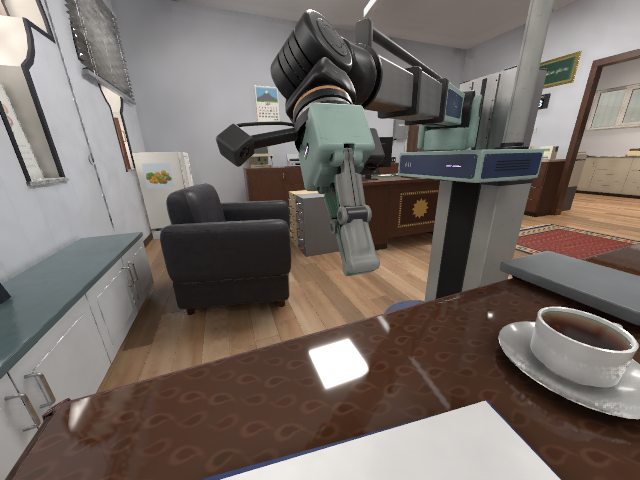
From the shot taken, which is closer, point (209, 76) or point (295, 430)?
point (295, 430)

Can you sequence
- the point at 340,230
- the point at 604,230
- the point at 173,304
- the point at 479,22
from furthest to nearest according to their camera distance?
the point at 479,22, the point at 604,230, the point at 173,304, the point at 340,230

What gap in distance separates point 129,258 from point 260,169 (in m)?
2.574

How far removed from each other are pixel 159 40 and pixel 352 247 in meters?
4.692

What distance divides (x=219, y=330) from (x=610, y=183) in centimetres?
837.6

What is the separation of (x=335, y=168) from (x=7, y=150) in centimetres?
194.5

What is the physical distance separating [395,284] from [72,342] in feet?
6.237

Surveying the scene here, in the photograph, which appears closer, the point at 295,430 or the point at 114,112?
the point at 295,430

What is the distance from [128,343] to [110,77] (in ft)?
9.298

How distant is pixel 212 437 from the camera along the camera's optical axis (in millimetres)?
233

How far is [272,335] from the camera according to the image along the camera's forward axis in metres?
1.480

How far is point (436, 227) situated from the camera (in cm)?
116.0

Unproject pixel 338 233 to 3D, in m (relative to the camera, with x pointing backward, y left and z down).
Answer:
(-0.219, -0.016, -0.006)

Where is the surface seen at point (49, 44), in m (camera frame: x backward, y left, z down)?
(-1.728, 1.886, -1.363)

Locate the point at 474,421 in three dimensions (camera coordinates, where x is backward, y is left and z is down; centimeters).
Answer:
(-21.5, -13.4, 15.8)

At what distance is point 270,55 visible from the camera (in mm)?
3857

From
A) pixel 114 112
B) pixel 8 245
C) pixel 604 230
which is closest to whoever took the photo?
pixel 8 245

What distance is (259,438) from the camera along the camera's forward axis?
0.231 meters

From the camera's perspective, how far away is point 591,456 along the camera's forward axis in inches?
8.34

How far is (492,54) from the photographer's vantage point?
4611mm

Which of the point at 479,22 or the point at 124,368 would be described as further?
the point at 479,22

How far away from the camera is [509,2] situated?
137.61 inches

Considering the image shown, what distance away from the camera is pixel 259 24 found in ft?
12.114
